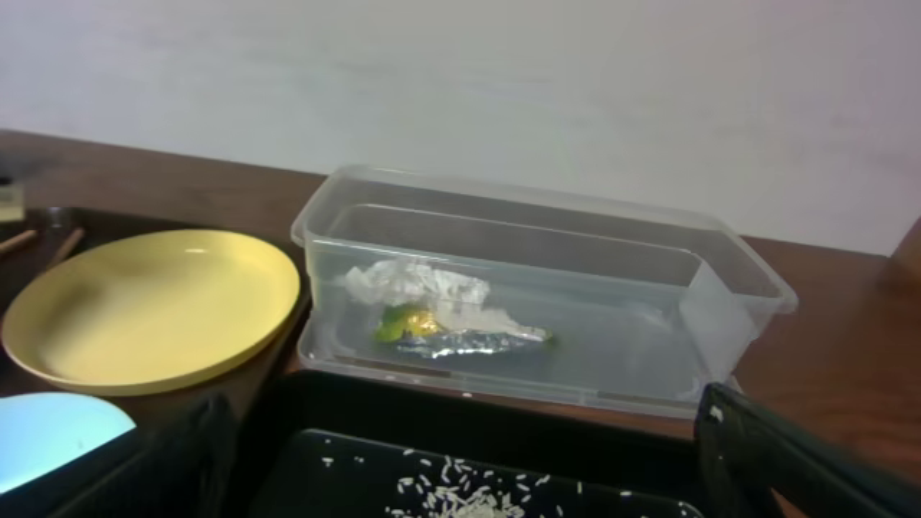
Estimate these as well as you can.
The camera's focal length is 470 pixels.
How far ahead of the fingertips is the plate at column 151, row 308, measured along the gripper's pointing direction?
9.0 inches
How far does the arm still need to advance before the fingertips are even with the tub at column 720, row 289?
9.5 inches
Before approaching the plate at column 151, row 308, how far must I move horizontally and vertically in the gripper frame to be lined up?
Left: 9.1 inches, down: 4.3 inches
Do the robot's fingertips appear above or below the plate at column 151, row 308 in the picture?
Below
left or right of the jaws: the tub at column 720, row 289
Right
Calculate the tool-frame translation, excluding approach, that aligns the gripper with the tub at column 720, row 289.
Right: 7.8 inches, down: 3.9 inches
